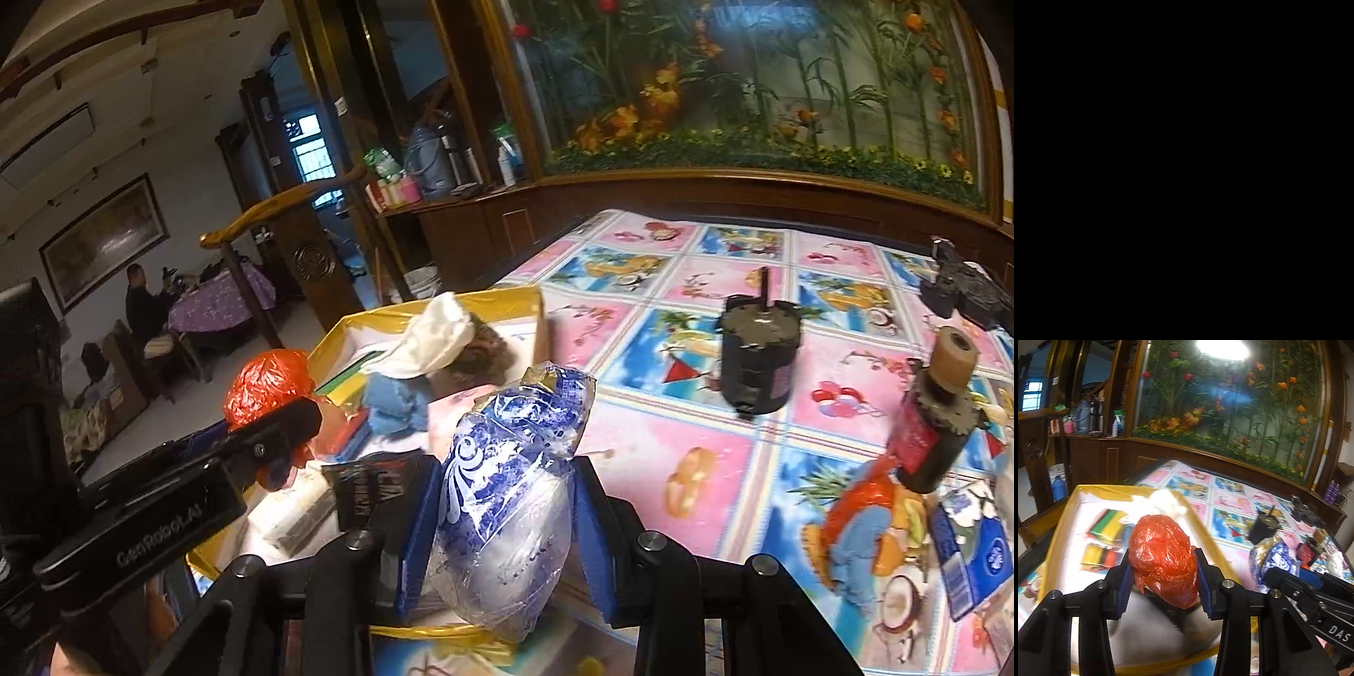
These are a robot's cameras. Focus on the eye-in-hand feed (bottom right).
gripper aperture needed for the crumpled red plastic bag near x=1162, y=556 in centimetres? Leave out the unit.
4.3
Let me know the depth of the yellow-rimmed box near x=1063, y=521. [centimetres] Leave out the unit.
21.7
Looking at this photo, what's the depth of the crumpled red plastic bag near x=1162, y=556 in centimetres? Leave out the unit.
9.5
